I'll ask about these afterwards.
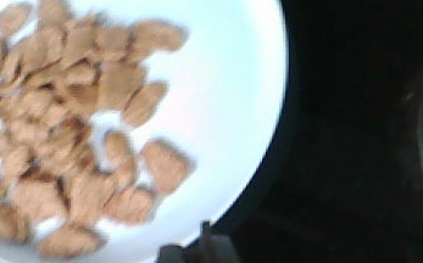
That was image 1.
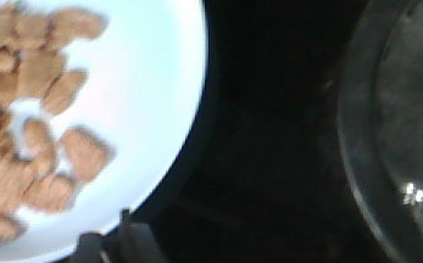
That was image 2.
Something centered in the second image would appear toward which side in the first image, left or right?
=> right
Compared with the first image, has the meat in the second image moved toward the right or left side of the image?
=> left
